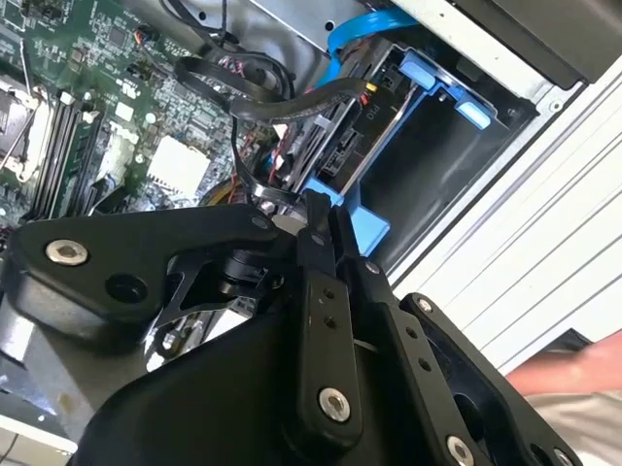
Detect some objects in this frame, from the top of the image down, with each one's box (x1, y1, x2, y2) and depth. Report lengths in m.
green circuit board: [0, 0, 232, 211], 0.307 m
blue flat cable: [318, 8, 418, 85], 0.154 m
black cable: [204, 37, 295, 99], 0.304 m

